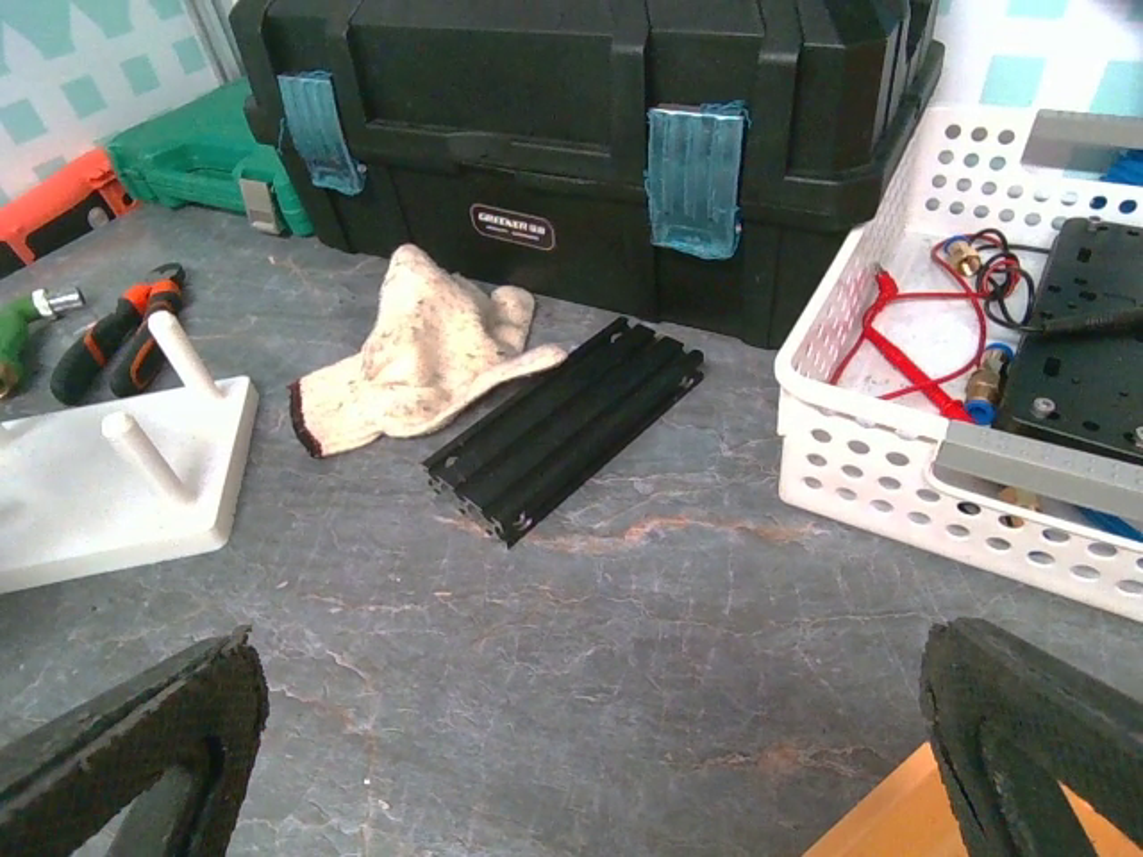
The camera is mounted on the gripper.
The estimated width of the black extrusion at pixel (549, 438) is 58 millimetres.
The white perforated basket at pixel (859, 450) appears at a camera distance of 267 millimetres.
